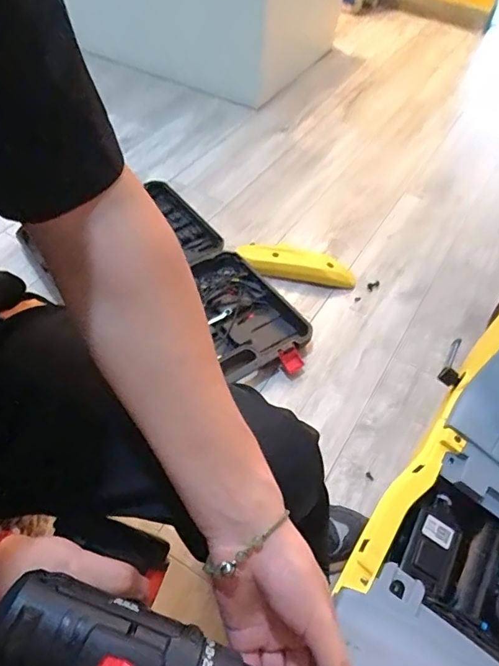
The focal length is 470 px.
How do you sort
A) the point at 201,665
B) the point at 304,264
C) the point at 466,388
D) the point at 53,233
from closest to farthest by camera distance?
the point at 201,665 → the point at 53,233 → the point at 466,388 → the point at 304,264

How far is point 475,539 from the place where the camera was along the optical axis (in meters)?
0.58

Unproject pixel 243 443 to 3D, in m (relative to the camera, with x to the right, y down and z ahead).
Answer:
(-0.004, 0.073, 0.304)

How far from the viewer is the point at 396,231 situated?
1.28m

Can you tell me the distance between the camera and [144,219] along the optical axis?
30.2 cm

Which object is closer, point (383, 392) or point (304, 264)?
point (383, 392)

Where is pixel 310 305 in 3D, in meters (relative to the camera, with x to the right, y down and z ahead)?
(0.141, -0.062, 1.097)

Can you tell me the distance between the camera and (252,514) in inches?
11.57

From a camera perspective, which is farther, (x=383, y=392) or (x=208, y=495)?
(x=383, y=392)

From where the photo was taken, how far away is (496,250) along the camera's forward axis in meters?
1.17

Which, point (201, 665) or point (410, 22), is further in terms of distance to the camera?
point (410, 22)

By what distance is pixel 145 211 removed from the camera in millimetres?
304

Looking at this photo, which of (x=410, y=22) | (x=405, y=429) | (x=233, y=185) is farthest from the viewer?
(x=410, y=22)

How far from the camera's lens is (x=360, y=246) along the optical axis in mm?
1260

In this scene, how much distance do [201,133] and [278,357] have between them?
102.5cm

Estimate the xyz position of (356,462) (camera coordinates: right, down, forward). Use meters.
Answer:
(0.199, 0.244, 0.865)

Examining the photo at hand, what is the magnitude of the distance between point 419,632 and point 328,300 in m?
0.76

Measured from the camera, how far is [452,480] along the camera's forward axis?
56.9cm

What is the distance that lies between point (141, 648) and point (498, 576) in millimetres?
517

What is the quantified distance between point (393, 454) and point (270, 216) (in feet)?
2.59

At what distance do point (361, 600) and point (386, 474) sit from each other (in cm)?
41.3

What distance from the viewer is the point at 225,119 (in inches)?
61.86

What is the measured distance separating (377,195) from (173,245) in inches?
40.20
